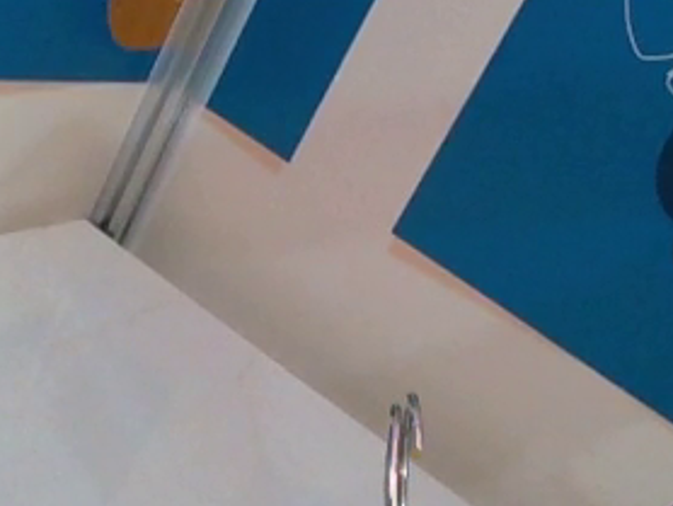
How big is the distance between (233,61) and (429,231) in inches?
9.22

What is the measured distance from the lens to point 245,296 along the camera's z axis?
0.879m

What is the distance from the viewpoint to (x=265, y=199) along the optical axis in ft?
2.812

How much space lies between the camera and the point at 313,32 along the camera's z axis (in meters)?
0.815

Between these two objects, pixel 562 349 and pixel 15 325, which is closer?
pixel 15 325

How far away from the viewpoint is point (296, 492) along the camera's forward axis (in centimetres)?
65.4

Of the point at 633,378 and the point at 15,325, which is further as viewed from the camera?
the point at 633,378

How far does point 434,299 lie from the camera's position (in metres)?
0.804

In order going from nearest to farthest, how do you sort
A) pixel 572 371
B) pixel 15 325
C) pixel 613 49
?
pixel 15 325
pixel 613 49
pixel 572 371

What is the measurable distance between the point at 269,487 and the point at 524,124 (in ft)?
1.119

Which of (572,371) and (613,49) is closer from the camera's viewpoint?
(613,49)

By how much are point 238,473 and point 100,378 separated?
0.115m

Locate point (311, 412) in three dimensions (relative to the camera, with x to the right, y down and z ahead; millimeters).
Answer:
(-19, 124, 750)

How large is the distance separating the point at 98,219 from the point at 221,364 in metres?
0.232

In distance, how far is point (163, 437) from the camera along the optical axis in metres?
0.638

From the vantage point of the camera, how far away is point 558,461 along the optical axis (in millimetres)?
778

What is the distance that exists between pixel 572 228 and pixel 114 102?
39.9 cm

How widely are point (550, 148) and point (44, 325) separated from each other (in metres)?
0.403

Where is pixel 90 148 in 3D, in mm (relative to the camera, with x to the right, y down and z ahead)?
(-213, -91, 836)

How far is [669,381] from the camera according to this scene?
2.403 feet

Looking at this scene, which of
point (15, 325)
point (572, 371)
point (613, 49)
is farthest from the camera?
point (572, 371)

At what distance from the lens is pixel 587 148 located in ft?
2.409

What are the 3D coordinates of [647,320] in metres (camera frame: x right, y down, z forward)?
(0.243, 0.053, 0.733)
